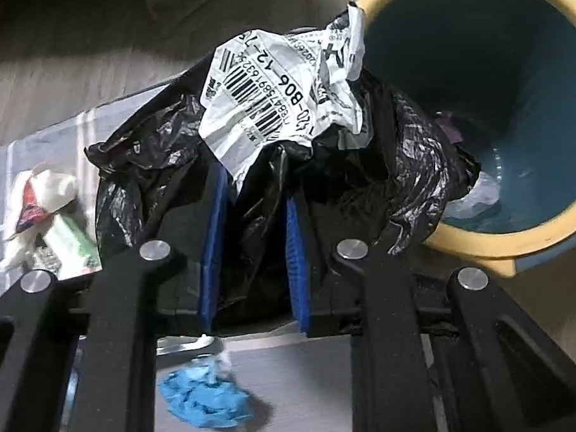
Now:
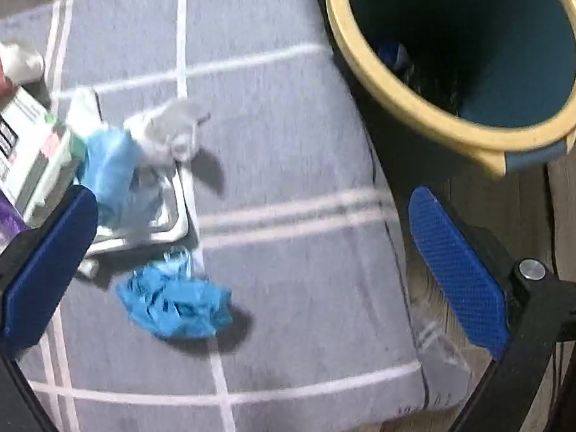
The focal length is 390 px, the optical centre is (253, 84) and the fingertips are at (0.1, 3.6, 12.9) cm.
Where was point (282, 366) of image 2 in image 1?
out of view
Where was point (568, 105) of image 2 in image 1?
out of view
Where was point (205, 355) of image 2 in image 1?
out of view
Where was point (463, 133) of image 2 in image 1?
[470, 248]
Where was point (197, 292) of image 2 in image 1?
[217, 398]
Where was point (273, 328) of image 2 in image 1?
[292, 416]
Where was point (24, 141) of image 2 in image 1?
[65, 268]
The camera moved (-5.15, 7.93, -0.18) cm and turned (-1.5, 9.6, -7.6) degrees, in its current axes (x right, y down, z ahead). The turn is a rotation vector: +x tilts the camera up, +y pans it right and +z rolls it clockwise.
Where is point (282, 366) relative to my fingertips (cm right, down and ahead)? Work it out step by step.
Same point in image 1: out of view, so can't triangulate
Depth: about 19.9 cm
Right of the camera: about 1.8 cm
Down from the camera: about 17.9 cm
Offset = (right, down, depth) - fingertips = (1.8, 17.9, 19.9) - (0.1, 3.6, 12.9) = (1.7, 14.3, 7.0) cm
Between the fingers? no
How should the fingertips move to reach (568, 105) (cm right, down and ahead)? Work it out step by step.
Same point in image 1: out of view, so can't triangulate
Depth: about 22.8 cm
Right of the camera: about 24.4 cm
Down from the camera: about 1.7 cm
Offset = (right, down, depth) - fingertips = (24.4, 1.7, 22.8) - (0.1, 3.6, 12.9) = (24.3, -1.9, 9.9) cm
Between the fingers? no
